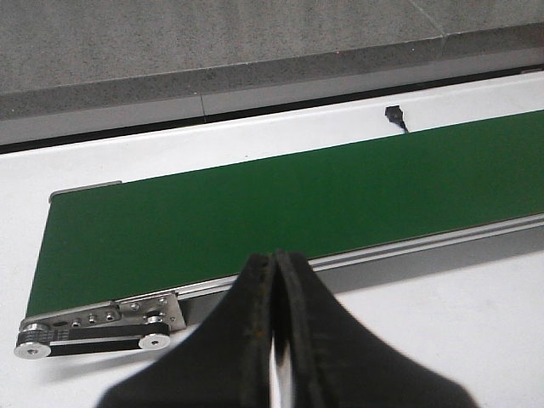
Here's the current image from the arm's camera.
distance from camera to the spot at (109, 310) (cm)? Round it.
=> Somewhere near 36 centimetres.
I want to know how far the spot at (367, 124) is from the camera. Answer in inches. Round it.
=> I'd say 25 inches.
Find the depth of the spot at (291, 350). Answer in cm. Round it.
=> 8 centimetres or so.
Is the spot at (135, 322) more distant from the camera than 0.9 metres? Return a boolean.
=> false
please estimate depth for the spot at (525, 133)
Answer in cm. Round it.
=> It's roughly 49 centimetres from the lens.
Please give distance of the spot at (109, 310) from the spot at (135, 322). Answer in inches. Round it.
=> About 1 inch.
